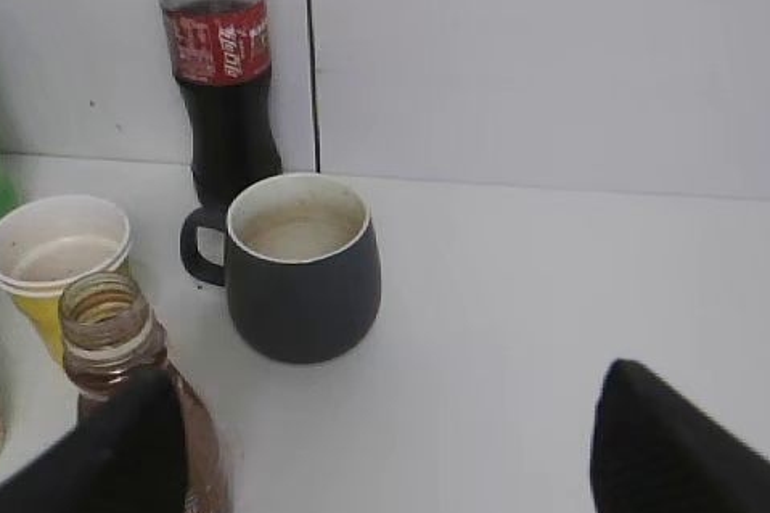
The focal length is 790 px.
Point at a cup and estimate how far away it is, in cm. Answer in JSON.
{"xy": [299, 272], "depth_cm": 39.8}
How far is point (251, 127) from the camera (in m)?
0.496
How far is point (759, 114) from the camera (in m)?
0.524
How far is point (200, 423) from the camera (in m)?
0.322
